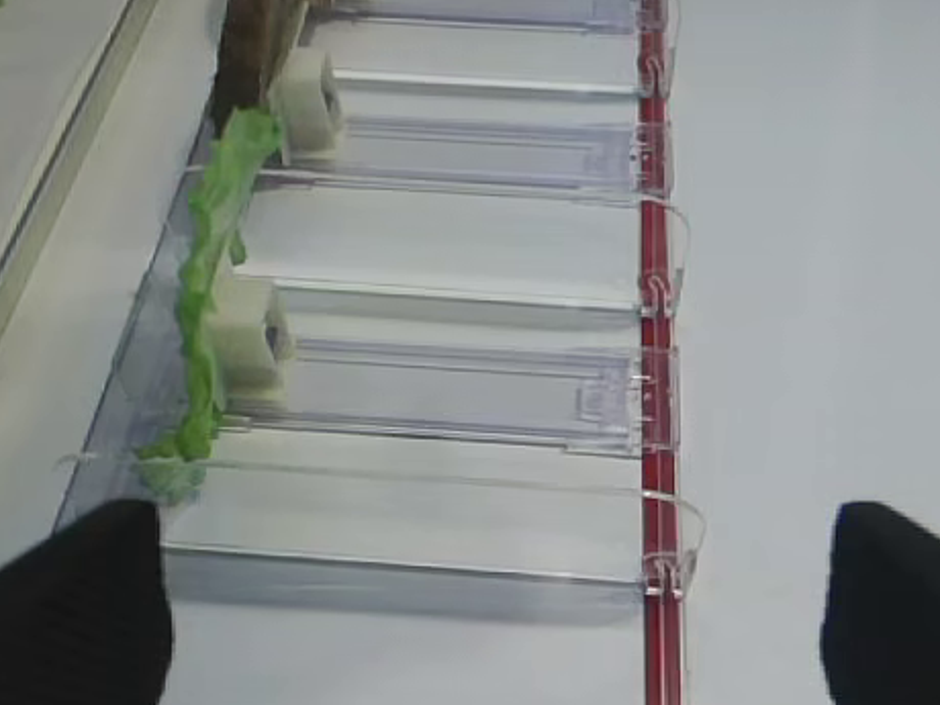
The gap from the gripper tips to the red strip at pixel (659, 293) is around 25.0 cm.
